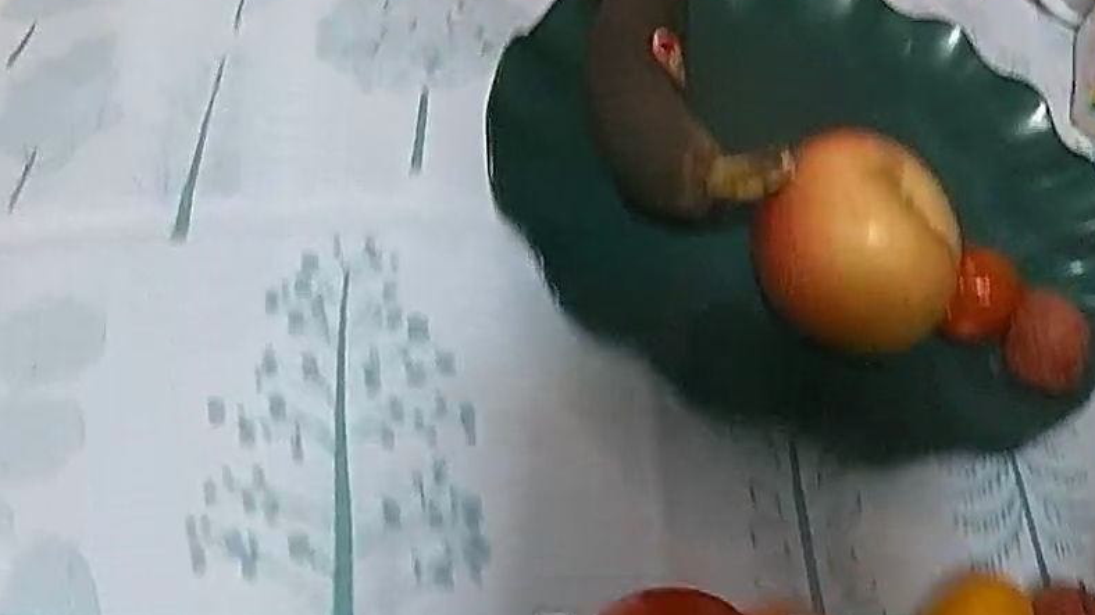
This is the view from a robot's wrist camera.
(1) In terms of width, is the apple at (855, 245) smaller than 0.094 meters?
Solution: Yes.
(2) The apple is the goal: which vertical direction on screen gets the dark green plate at (785, 57) there?
Solution: Down.
(3) If a person carried the dark green plate at (785, 57) to the apple, would they be moving it farther from the camera or closer to the camera?
Solution: Closer.
